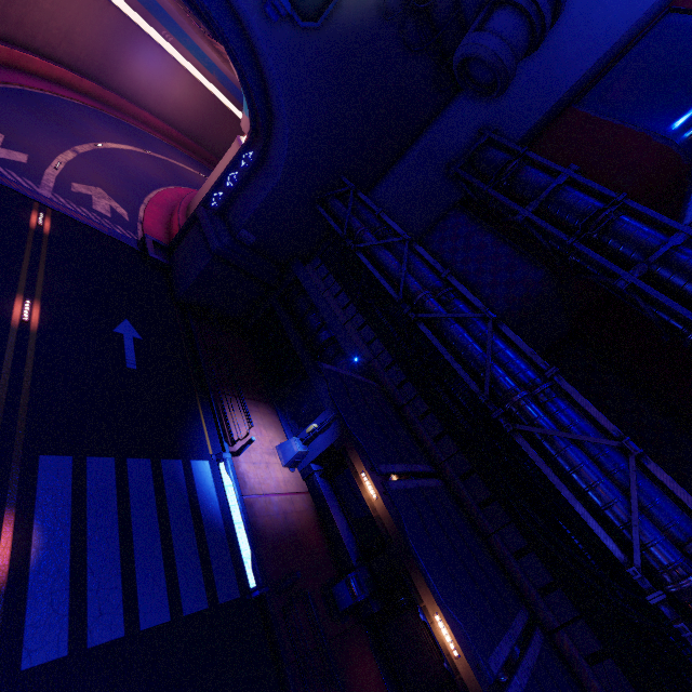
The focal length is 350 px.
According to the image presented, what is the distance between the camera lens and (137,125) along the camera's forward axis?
1474 inches

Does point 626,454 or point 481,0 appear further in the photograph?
point 481,0

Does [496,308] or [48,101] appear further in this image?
[48,101]

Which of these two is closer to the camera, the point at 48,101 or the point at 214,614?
the point at 214,614

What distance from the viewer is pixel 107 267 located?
16531 mm

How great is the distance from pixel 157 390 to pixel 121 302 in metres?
5.08

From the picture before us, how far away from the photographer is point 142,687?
7352mm

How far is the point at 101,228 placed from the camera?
60.2ft

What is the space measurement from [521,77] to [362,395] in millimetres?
17778

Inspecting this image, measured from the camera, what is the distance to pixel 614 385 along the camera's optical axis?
19078 millimetres

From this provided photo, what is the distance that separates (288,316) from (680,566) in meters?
17.5

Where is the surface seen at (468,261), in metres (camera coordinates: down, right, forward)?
(-4.34, 6.28, 17.70)

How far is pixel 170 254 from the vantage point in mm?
21672

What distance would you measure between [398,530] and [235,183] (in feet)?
61.0

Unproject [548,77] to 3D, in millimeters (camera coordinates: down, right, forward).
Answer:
(-13226, 9979, 17031)

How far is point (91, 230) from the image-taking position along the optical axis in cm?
1770

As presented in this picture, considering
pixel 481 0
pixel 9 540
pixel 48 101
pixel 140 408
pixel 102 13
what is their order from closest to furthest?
pixel 9 540, pixel 140 408, pixel 481 0, pixel 48 101, pixel 102 13

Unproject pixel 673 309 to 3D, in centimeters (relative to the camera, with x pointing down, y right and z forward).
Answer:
(-120, 1080, 1142)

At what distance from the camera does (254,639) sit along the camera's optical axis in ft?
31.6

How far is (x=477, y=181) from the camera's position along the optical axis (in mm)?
17078

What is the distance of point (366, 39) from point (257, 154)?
23.5 ft

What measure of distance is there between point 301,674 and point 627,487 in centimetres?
1020

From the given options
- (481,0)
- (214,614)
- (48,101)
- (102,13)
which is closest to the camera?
(214,614)
